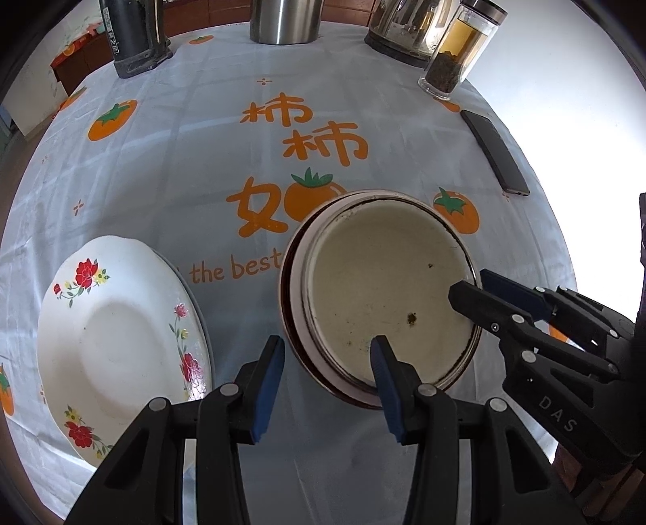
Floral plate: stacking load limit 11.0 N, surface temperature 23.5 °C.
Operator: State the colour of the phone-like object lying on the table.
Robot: The phone-like object is black.
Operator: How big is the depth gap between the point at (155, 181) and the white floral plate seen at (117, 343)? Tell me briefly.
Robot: By about 5.3 cm.
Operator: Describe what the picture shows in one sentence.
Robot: Black robotic grippers with blue-lined fingers reach over a round table with a printed tablecloth, which holds a floral plate, a stack of round dishes, a phone and several containers.
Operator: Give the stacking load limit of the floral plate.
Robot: 11.0 N
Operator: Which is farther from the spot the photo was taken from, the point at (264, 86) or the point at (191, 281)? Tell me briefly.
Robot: Looks like the point at (264, 86).
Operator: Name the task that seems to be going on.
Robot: Handling dishes on a table
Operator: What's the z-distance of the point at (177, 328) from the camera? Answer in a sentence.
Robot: The camera is 12.8 cm from the point at (177, 328).
